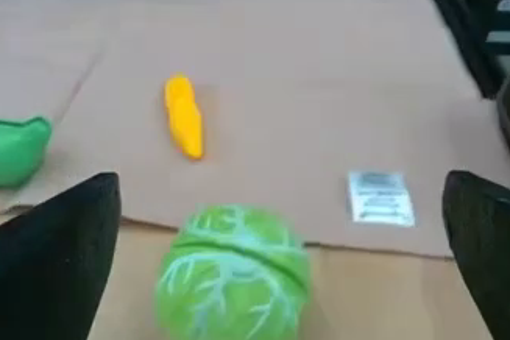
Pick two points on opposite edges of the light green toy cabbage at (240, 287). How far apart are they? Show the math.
True size ≈ 4.3 cm
Endpoints: (162, 268), (303, 303)
Apparent size = √((303 - 162)² + (303 - 268)²) = 145 px
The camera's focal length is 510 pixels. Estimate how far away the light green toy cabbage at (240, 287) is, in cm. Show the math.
Depth = focal length × true size / apparent size = 510 × 4.3 / 145 = 15.1 cm
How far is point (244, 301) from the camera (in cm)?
14.3
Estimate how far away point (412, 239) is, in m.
0.201
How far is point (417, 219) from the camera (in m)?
0.209
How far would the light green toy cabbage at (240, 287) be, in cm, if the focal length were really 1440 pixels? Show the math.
Depth = focal length × true size / apparent size = 1440 × 4.3 / 145 = 42.7 cm
